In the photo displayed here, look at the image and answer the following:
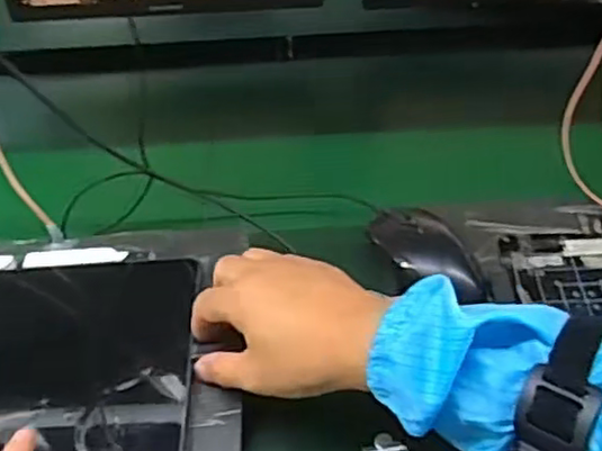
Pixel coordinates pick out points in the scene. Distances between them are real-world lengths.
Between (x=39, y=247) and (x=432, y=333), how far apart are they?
0.362 meters

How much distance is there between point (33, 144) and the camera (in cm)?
92.8

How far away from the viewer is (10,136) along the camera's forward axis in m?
0.927

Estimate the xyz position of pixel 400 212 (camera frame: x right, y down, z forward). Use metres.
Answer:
(0.076, -0.012, 0.558)

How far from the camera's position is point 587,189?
0.585 meters

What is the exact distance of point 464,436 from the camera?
0.396m

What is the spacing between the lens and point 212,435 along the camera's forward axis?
48.0 cm

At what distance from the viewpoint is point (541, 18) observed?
0.775 m

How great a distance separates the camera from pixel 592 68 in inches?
21.47

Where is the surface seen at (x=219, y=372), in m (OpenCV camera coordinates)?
(-0.051, 0.092, 0.477)

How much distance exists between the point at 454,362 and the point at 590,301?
20.5cm

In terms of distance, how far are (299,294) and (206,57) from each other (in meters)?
0.594

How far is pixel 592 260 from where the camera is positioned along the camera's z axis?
55.0 centimetres

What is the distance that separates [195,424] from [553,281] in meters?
0.273

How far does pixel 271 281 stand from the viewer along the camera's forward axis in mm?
461

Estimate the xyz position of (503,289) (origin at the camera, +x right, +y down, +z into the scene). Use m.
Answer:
(0.146, 0.045, 0.528)
